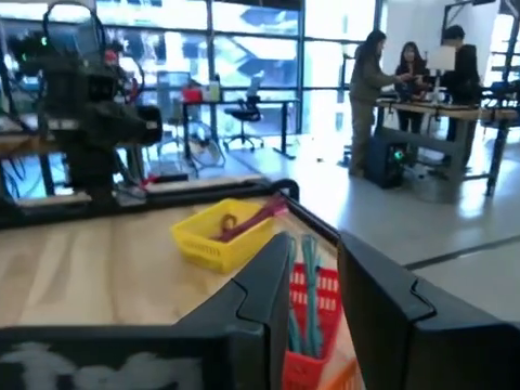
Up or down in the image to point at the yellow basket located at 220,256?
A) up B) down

B

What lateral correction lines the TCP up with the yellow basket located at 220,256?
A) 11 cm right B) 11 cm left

B

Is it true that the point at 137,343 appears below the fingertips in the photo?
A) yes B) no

A

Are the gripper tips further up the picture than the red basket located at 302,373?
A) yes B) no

A

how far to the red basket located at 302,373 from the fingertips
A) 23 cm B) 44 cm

A

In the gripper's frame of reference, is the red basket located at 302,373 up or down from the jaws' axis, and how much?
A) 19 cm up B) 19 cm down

B

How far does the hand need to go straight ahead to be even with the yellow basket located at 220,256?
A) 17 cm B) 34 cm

B

